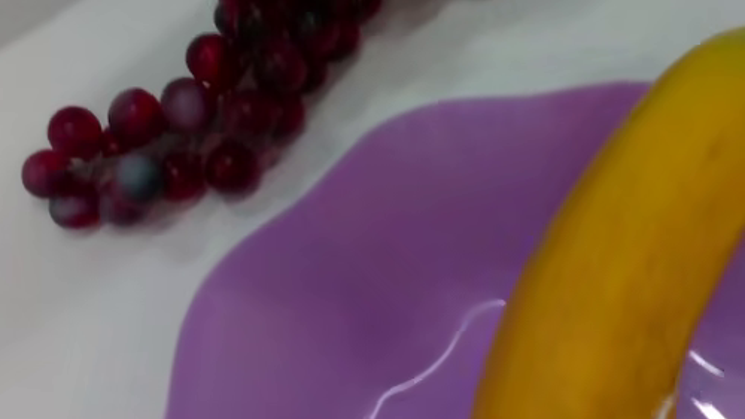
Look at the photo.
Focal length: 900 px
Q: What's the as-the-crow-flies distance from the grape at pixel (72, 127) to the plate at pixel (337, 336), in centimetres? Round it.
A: Estimated: 14 centimetres.
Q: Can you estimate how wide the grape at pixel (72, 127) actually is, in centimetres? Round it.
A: Maybe 2 centimetres.
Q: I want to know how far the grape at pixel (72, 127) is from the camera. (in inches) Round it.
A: Maybe 14 inches.
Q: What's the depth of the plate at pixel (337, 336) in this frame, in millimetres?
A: That's 295 millimetres.
